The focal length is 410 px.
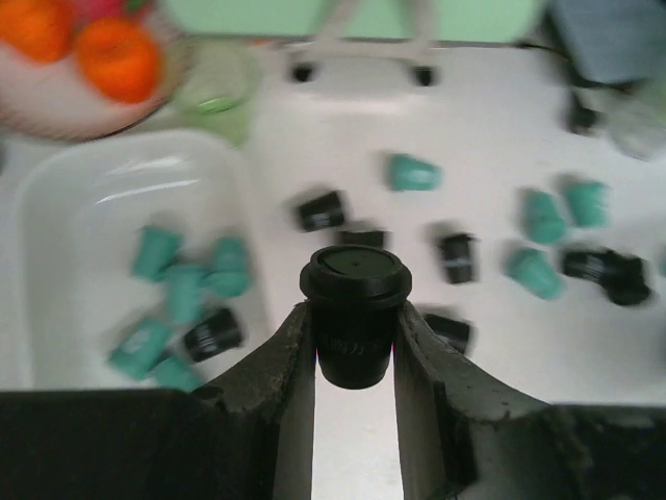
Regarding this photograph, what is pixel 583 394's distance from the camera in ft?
1.203

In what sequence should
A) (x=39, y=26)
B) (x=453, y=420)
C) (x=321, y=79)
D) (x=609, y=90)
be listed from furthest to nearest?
(x=609, y=90) → (x=321, y=79) → (x=39, y=26) → (x=453, y=420)

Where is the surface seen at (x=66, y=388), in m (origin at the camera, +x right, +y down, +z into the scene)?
(-0.192, 0.098, 0.290)

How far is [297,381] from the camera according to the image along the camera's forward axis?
89mm

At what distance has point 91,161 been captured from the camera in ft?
1.020

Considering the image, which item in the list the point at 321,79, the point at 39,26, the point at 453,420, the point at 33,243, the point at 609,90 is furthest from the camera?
the point at 609,90

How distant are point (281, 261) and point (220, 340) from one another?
0.290ft

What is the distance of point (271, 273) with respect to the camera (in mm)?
356

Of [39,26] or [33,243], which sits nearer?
[33,243]

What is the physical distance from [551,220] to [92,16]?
0.443 meters

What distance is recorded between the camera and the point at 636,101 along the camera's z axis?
1.339 ft

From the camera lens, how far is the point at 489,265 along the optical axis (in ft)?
1.271

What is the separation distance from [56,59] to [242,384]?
419mm

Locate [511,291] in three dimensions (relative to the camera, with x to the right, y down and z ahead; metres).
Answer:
(0.168, 0.037, 0.383)

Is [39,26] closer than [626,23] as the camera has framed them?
Yes

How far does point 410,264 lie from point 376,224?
49 millimetres

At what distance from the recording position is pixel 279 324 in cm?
35.0

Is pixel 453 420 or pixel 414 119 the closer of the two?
pixel 453 420

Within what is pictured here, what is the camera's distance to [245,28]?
357 millimetres

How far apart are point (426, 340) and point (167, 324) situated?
27.4 centimetres

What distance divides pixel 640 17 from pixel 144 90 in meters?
0.514

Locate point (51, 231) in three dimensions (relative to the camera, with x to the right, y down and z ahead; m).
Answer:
(-0.221, -0.016, 0.316)

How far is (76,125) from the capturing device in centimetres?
35.8
